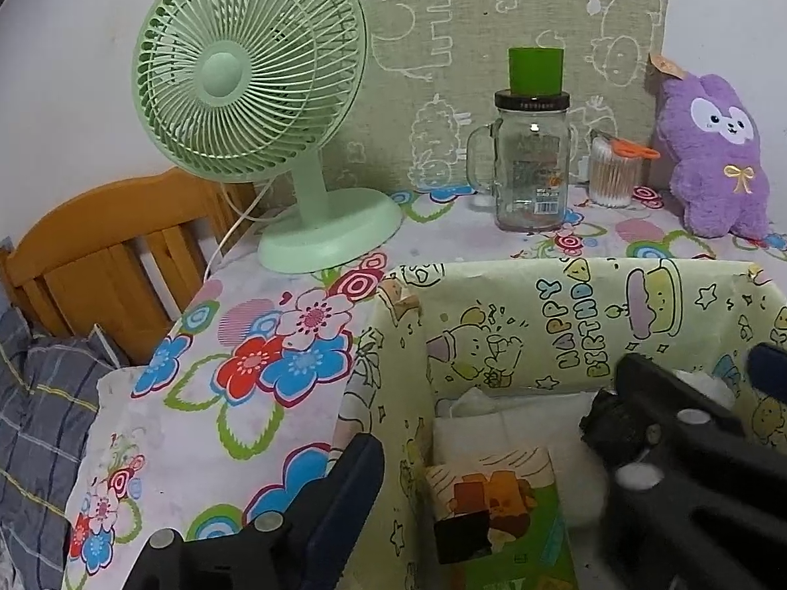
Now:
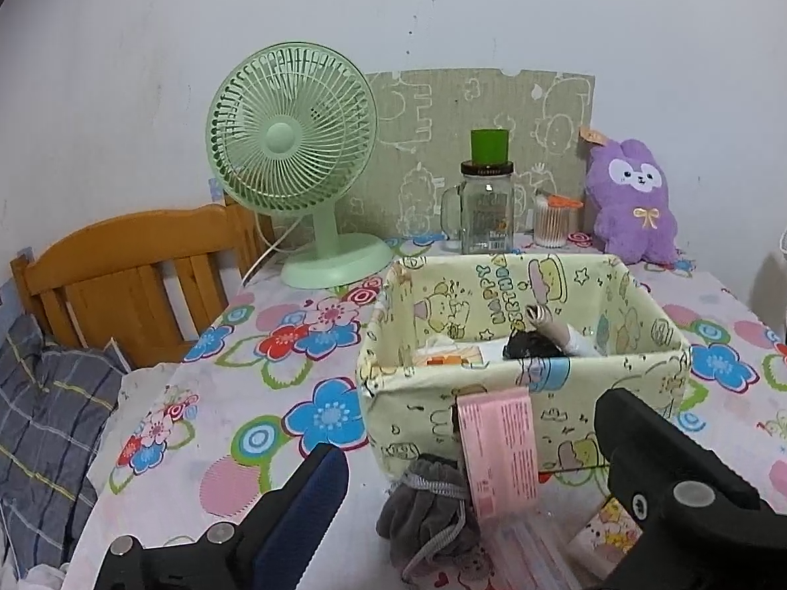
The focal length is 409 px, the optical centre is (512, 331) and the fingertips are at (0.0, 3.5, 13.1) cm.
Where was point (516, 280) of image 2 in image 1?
[603, 302]
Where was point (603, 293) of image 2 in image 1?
[733, 322]
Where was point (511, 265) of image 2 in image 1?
[597, 278]
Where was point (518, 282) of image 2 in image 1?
[607, 306]
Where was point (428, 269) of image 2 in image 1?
[450, 286]
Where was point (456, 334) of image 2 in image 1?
[498, 383]
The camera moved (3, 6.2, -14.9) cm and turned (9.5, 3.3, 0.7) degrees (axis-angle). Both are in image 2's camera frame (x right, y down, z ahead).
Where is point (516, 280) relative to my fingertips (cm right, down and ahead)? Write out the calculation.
Match in image 1: (603, 302)
Lens distortion: small
Corrected for the turn = (603, 302) rotated by (-9.5, -3.3, -0.7) degrees = (579, 369)
Disparity in y = 369 - 280 = 89 px
Pixels from centre = 369 - 331 = 38 px
Depth = (focal length * move down - pixels from centre * move ahead) / disparity = (409 * 6.2 - 38 * (-14.9)) / 89 = (2535.8 - (-566.2)) / 89 = 3102 / 89 = 34.9 cm
Right of the camera = (x - centre x) * depth / focal length = (516 - 512) * 34.9 / 409 = 0.3 cm
Down from the camera = (y - centre y) * depth / focal length = (280 - 331) * 34.9 / 409 = -4.4 cm
From the fingertips = (right, down, depth) - fingertips = (0.3, -4.4, 34.9) - (0.0, 3.5, 13.1) = (0.3, -7.9, 21.8) cm
Between the fingers? no
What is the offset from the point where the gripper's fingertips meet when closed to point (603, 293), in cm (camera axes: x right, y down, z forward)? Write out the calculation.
Match in image 1: (733, 322)
Lens distortion: too large to triangulate
Depth ≈ 36.2 cm
Right of the camera ≈ 8.2 cm
Down from the camera ≈ -3.5 cm
From the fingertips = (right, down, depth) - fingertips = (8.2, -3.5, 36.2) - (0.0, 3.5, 13.1) = (8.2, -7.0, 23.1) cm
Between the fingers? no
